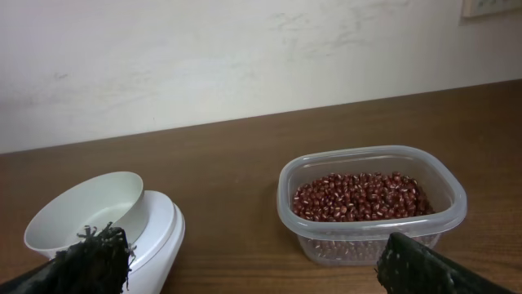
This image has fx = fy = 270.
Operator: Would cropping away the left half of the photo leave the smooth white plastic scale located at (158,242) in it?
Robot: no
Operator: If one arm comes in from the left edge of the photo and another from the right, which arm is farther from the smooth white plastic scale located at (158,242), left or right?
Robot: right
